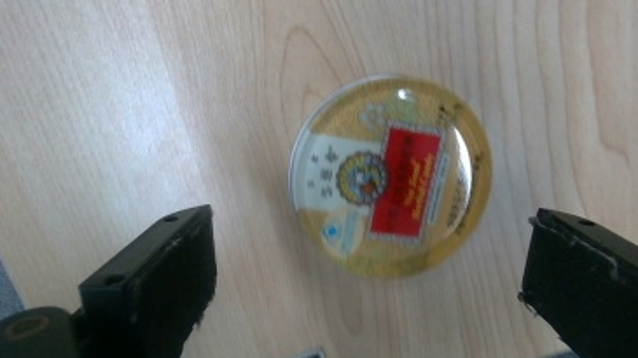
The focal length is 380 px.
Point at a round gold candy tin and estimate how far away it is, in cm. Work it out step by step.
Pixel: (390, 184)
Edges: (390, 75), (390, 276)
Size in the image = 276 - 75 = 201 px
Real size ≈ 6.9 cm
Depth = focal length × real size / size in the image = 380 × 6.9 / 201 = 13.0 cm
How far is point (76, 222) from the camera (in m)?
0.139
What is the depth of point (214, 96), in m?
0.135
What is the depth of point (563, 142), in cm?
15.9
